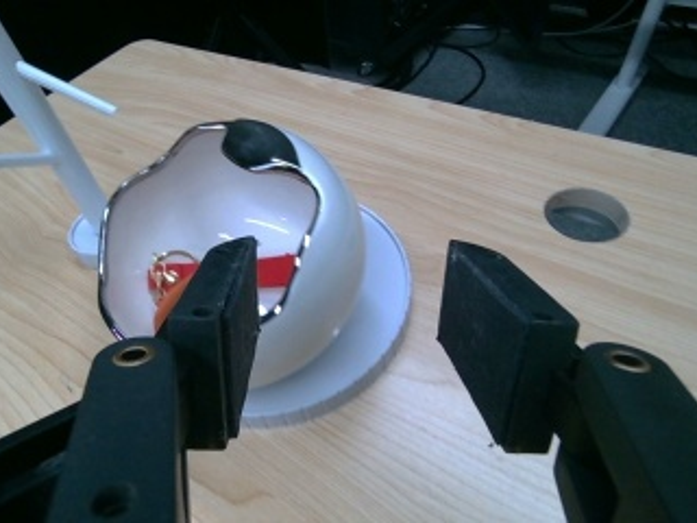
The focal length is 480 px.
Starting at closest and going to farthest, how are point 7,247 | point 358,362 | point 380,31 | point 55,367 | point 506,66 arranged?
point 358,362
point 55,367
point 7,247
point 380,31
point 506,66

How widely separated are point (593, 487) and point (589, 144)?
34.4cm

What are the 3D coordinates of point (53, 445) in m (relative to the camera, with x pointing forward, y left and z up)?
(0.064, 0.042, -0.026)

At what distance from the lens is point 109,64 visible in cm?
53.9

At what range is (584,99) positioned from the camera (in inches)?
56.23

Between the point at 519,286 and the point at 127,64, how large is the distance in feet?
1.91

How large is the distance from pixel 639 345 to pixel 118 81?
0.54 meters

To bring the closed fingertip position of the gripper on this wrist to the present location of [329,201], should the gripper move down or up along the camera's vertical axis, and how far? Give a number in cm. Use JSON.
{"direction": "up", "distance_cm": 3.1}

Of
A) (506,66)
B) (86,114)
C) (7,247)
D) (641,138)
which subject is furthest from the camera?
(506,66)

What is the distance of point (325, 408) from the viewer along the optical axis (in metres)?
0.24

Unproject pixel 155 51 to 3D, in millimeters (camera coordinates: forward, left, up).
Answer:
(546, 230, 251)

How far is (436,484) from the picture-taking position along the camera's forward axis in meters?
0.22

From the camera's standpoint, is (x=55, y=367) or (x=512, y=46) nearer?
(x=55, y=367)

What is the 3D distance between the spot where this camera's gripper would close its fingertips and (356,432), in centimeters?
15.0

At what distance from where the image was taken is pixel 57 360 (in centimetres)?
28.3

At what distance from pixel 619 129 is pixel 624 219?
1214mm

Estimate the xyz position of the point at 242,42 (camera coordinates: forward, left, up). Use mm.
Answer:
(1421, 324, 669)

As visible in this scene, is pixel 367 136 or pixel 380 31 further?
pixel 380 31

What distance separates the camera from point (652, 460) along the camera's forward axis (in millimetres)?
54

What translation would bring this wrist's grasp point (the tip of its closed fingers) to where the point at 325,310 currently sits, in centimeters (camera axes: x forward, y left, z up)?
(8.6, 1.0, -1.4)

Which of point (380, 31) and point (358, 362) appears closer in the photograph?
point (358, 362)

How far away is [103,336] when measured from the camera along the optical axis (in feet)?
0.95

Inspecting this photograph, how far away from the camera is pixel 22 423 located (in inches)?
10.16

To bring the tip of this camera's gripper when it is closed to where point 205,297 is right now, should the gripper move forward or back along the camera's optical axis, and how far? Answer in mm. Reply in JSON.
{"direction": "back", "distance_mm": 33}

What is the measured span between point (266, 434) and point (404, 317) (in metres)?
0.10

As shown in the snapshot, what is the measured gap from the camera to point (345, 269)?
202mm
